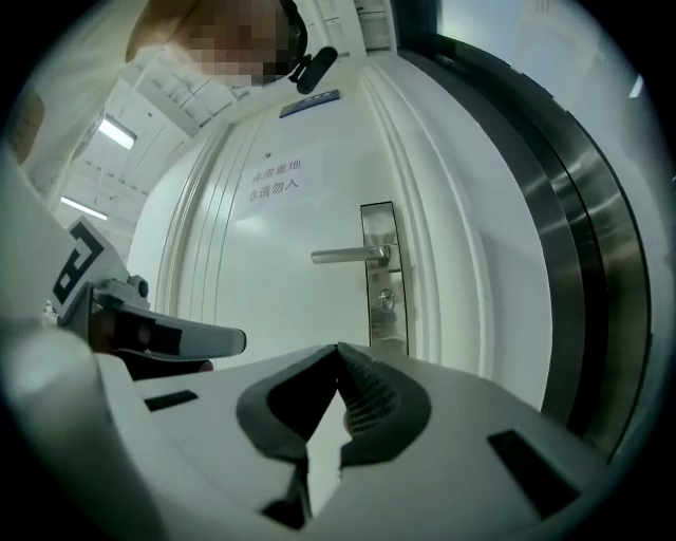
(1) Give me the range from the camera to the narrow lock plate at 382,276. Give it in centimeters. Return JSON.
Solution: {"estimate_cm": 29.0}
(2) So how far away from us is the lock cylinder at 389,301 in this picture (centimeters)? Return JSON.
Solution: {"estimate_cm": 27.7}
(3) Along the viewing direction, how far away is the surface at 340,299 (centimeters)? Return JSON.
Solution: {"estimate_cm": 31.1}
(4) How far does the camera sit from the surface at 426,276 (centimeters)? Return JSON.
Solution: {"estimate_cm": 24.9}
